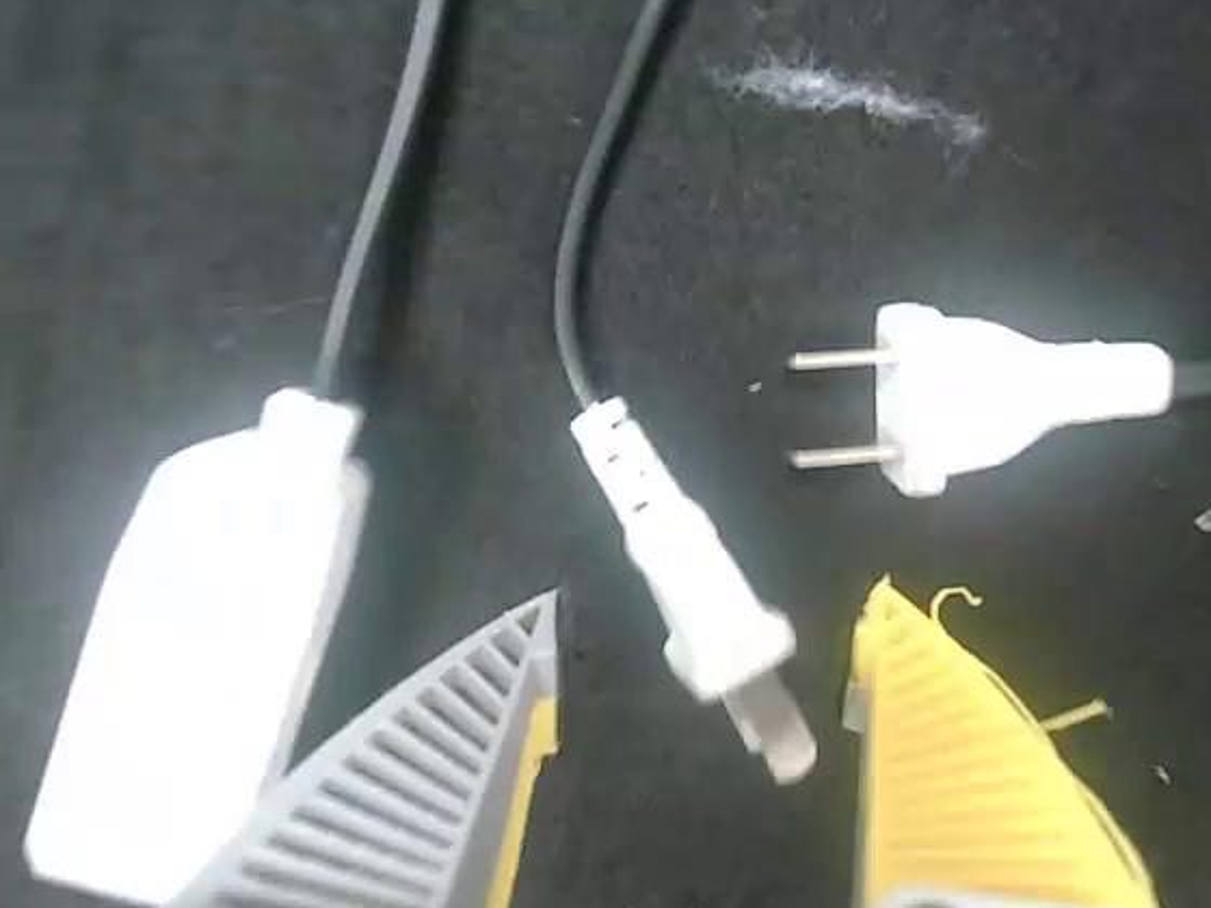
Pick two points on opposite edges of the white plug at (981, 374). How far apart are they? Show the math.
True span ≈ 1.9 cm
Edges: (965, 471), (990, 322)
Span in the image = sqrt((990 - 965)^2 + (471 - 322)^2) = 151 px
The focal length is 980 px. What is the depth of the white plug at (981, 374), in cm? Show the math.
Distance from the camera = focal length * true span / span in the image = 980 * 1.9 / 151 = 12.3 cm
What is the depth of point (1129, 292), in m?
0.127
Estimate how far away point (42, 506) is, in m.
0.119
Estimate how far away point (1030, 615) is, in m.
0.137
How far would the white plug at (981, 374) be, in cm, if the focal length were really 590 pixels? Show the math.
Distance from the camera = focal length * true span / span in the image = 590 * 1.9 / 151 = 7.4 cm
